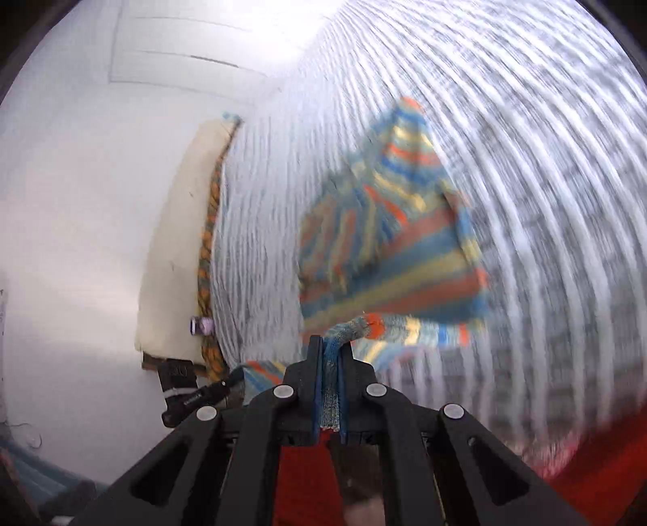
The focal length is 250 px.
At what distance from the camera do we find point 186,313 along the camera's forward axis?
3.389ft

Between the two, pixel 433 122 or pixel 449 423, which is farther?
pixel 433 122

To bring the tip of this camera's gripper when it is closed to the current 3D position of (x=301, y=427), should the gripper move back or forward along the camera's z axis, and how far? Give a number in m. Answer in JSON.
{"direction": "back", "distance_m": 0.059}

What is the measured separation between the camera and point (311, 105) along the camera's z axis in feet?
2.471

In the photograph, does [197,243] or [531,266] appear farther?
[197,243]

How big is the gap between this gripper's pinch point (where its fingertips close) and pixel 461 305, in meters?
0.150

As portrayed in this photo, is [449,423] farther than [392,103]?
No

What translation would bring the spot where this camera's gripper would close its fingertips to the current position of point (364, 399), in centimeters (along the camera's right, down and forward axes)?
(1.3, 0.7, -4.8)

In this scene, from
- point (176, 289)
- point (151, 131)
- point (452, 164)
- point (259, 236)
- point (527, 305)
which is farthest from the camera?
point (151, 131)

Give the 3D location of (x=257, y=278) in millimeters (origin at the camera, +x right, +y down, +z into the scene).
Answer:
(-233, 6, 827)

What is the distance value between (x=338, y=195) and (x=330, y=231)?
2.89 inches

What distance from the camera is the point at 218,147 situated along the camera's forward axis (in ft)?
4.525

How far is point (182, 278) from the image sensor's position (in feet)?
3.483

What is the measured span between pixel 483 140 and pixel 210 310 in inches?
42.33

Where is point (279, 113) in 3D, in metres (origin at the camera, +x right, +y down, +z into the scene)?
(-0.246, -0.866, 1.089)

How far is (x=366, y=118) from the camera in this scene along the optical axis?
0.422 meters

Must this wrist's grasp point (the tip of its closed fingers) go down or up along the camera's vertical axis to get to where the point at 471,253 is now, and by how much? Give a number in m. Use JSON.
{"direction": "up", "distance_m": 0.059}

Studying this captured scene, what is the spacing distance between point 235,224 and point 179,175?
0.737 meters

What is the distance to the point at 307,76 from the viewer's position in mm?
935

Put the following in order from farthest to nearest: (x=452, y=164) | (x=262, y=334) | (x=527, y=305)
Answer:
(x=262, y=334) > (x=452, y=164) > (x=527, y=305)

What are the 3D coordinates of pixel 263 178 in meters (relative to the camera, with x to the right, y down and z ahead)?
(-0.273, -0.429, 0.998)

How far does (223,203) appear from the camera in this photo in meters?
1.109

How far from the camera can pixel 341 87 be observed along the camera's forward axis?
552 millimetres

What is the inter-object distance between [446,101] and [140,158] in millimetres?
1832

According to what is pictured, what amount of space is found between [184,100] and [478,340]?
8.440 ft

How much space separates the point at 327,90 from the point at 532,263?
2.683 ft

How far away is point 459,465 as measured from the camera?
0.152 ft
